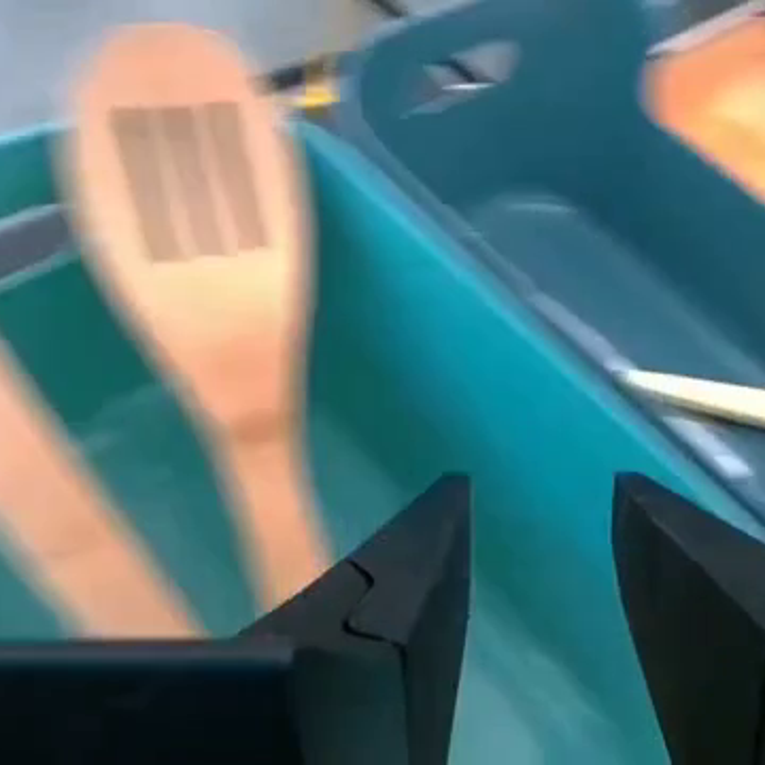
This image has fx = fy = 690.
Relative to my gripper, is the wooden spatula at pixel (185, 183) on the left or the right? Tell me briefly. The answer is left.
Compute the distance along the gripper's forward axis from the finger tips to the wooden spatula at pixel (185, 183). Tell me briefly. 10.1 centimeters more.
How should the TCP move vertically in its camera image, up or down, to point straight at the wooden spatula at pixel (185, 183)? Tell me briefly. Up, in the image.
